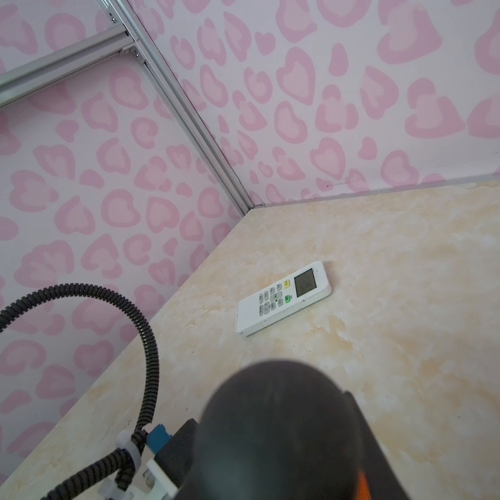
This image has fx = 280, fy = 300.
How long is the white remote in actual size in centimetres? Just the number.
13.1
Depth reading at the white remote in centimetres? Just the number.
34.2
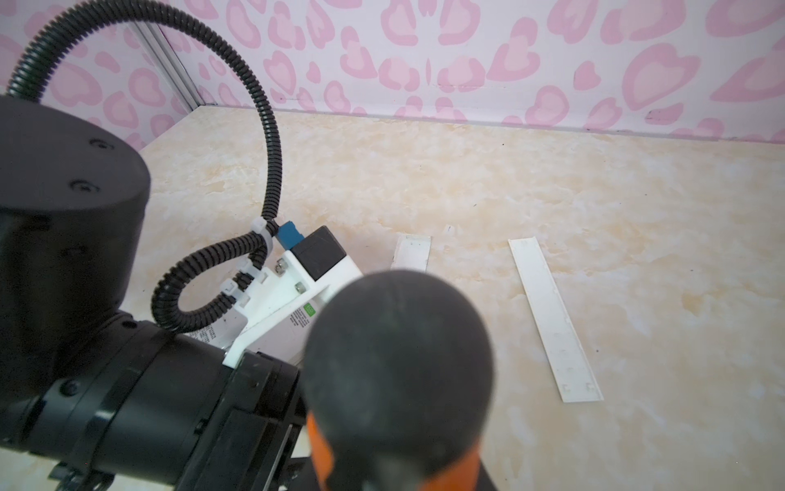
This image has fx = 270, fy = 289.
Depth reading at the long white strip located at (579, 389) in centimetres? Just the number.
21.4
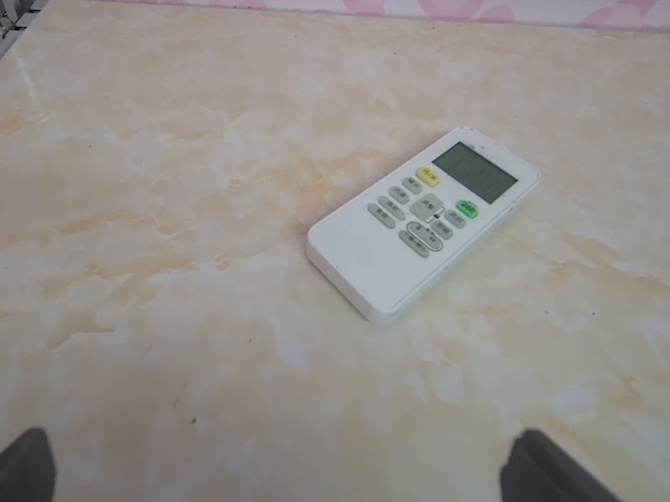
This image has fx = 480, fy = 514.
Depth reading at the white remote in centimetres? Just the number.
22.8
